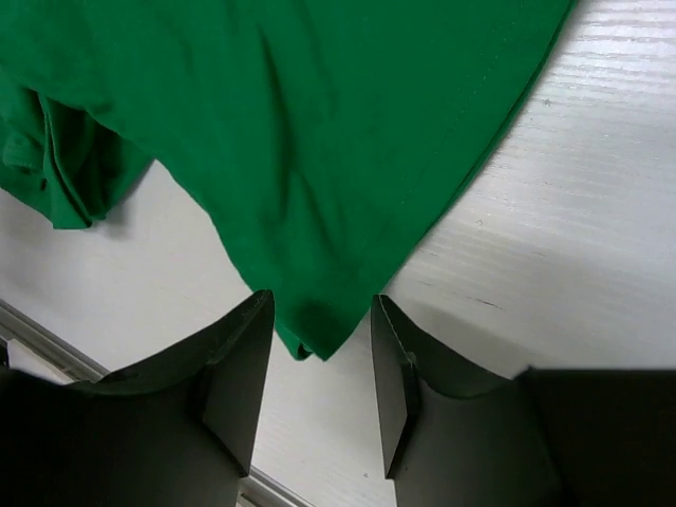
Q1. So how far away from us is the surface at (418, 204) in this picture (cm)?
A1. Looks like 17.8 centimeters.

Q2. Estimate depth: the surface at (113, 243). Report lengths in cm.
A2. About 29.2 centimeters from the camera.

Q3. Of the two, the surface at (586, 144) and the surface at (402, 372), which is closest to the camera?
A3. The surface at (402, 372) is closest.

Q4. Which is closer to the camera if you compare the surface at (496, 184) and the surface at (492, 397)?
A4. The surface at (492, 397).

Q5. Camera-to-surface at (198, 200) range (cm)?
A5. Roughly 23.4 centimeters.

Q6. How much distance lies between the surface at (492, 397) and the surface at (496, 184), point to point (cm)?
A6. Estimated: 13.8 centimeters.

Q7. So how far is the surface at (113, 243) from the surface at (198, 200) (cm)?
A7. Somewhere around 10.1 centimeters.

Q8. what's the real distance the surface at (418, 204) to the surface at (402, 372)
Report lengths in cm.
A8. 10.9 centimeters

